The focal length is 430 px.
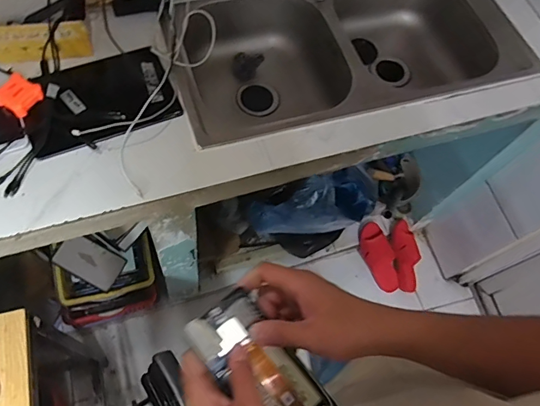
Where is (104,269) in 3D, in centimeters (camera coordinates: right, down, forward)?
(-42.3, 17.1, 108.0)

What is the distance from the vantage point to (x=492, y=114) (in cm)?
92.5

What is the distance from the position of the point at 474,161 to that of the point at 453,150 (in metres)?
0.06

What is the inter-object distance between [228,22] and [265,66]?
14.8cm

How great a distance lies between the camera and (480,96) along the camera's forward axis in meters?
0.91

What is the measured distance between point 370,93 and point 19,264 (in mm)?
980

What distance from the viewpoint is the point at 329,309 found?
1.282ft

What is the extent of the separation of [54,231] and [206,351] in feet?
1.48

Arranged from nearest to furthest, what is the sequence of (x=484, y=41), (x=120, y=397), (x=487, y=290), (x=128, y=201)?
(x=128, y=201)
(x=484, y=41)
(x=120, y=397)
(x=487, y=290)

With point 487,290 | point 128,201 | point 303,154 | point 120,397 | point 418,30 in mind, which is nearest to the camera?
point 128,201

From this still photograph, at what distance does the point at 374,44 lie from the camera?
115.9 cm

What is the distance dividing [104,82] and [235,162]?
35.4 centimetres

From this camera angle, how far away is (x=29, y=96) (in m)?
0.75

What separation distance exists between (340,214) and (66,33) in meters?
0.77

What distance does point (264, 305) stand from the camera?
43.5cm

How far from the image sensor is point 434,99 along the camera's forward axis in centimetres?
91.2

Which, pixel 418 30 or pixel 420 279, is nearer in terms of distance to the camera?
pixel 418 30

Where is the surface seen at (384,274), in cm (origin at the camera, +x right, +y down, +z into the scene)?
(38.3, 24.2, 150.8)

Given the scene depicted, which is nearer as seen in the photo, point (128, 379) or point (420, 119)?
point (420, 119)

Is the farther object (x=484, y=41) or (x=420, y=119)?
(x=484, y=41)

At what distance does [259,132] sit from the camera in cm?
86.0

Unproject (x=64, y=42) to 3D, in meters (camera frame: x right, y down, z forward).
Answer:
(-0.386, -0.301, 0.780)

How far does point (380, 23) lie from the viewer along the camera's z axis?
116.1 cm
